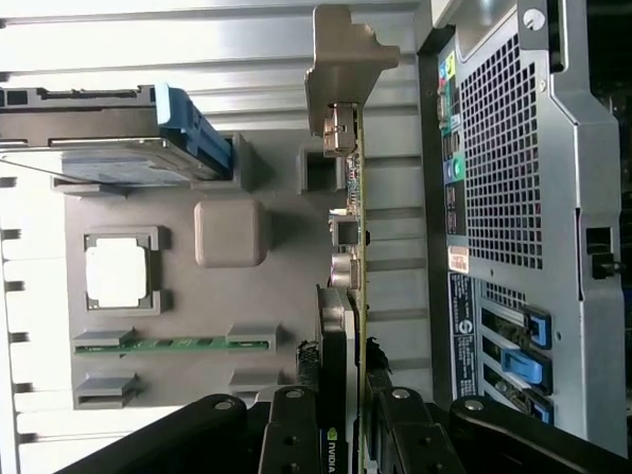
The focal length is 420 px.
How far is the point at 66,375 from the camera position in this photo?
32.6 cm

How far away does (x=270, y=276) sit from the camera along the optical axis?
12.60 inches

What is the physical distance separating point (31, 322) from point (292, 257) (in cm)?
21.1

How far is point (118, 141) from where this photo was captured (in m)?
0.17

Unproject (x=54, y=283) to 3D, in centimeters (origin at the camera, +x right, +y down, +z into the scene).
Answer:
(-20.3, 3.6, 32.4)

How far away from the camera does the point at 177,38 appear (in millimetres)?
320

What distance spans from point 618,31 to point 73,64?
1.349 ft

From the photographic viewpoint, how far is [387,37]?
1.052 feet

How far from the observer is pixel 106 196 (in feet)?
1.01

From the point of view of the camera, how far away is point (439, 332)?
31.4 cm

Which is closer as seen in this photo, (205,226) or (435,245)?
(205,226)

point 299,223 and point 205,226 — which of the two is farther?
point 299,223

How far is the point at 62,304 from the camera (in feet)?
1.06

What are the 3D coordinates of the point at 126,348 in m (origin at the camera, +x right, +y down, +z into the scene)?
(-0.133, 0.078, 0.293)

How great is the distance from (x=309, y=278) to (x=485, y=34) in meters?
0.20

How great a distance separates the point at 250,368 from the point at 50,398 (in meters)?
0.16

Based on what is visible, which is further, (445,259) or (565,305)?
(445,259)
